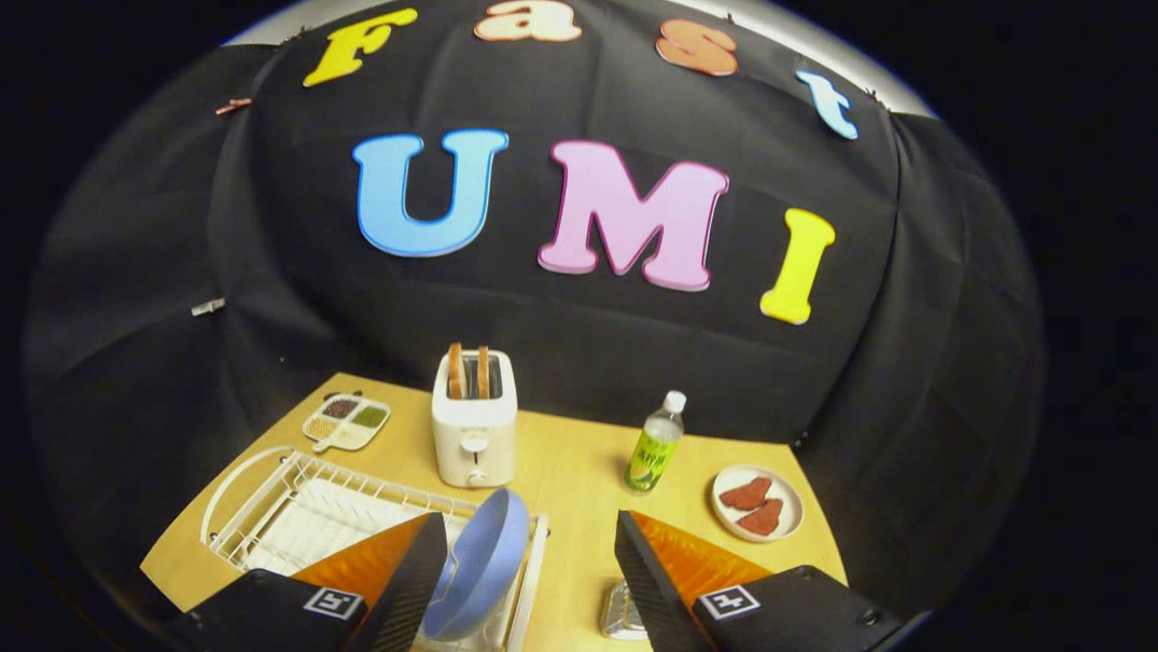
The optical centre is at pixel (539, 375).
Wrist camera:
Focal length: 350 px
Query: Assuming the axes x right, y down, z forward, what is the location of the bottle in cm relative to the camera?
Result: [17.6, 9.5, 47.9]
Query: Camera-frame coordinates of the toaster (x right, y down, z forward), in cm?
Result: [-8.4, 6.5, 45.3]
